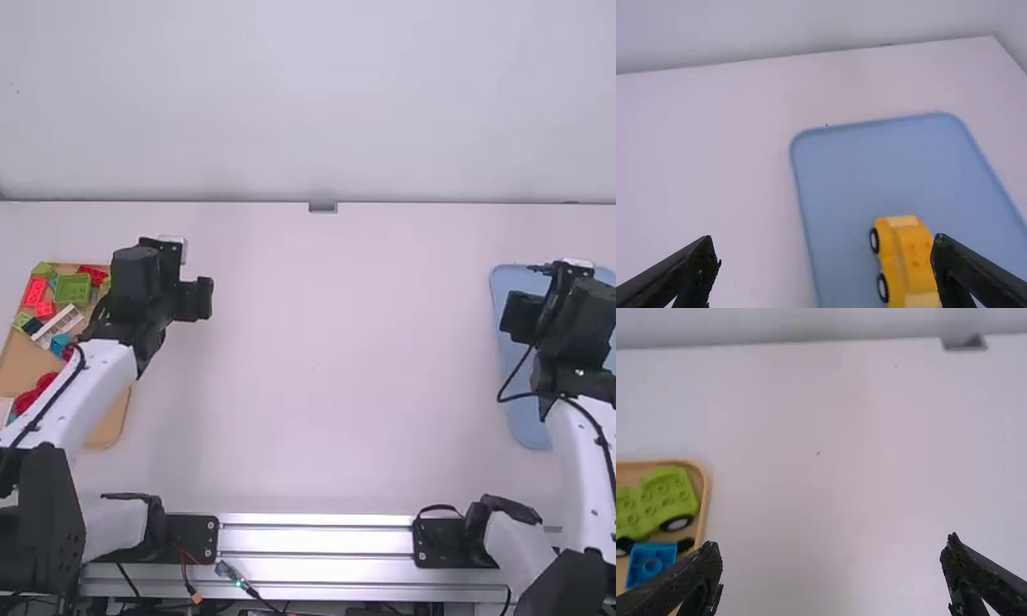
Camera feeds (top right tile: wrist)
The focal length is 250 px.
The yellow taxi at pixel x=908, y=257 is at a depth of 23.2cm.
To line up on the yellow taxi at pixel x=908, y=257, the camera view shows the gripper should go down.
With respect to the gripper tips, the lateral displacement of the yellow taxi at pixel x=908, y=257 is 7.9cm to the right.
